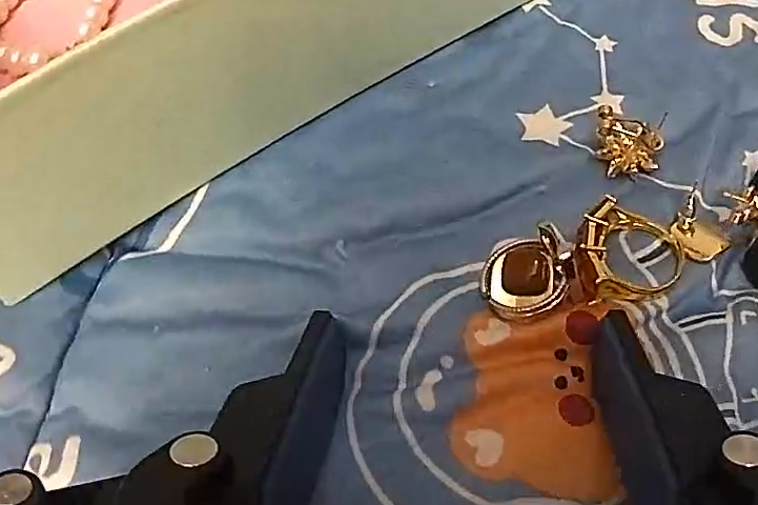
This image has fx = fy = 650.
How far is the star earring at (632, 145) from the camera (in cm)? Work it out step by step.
Physical size ≈ 1.7 cm
Opposite edges: (595, 140), (662, 150)
Size in pixels = √((662 − 595)² + (150 − 140)²) = 68 px
Depth = focal length × physical size ÷ size in pixels = 650 × 1.7 ÷ 68 = 16.2 cm
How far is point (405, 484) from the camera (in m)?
0.100
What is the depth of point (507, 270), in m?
0.130
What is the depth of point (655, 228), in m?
0.137
